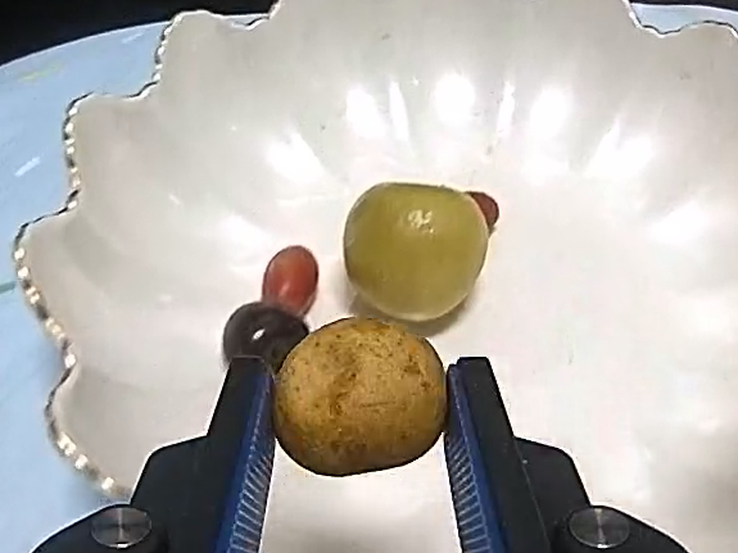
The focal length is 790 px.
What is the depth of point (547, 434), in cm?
23.0
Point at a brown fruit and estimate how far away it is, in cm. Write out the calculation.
Pixel: (363, 386)
Opposite edges: (275, 396), (444, 396)
Size in the image = 444 - 275 = 169 px
True size ≈ 2.4 cm
Depth = focal length × true size / size in the image = 790 × 2.4 / 169 = 11.2 cm
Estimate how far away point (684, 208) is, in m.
0.290
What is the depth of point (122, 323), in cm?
23.0
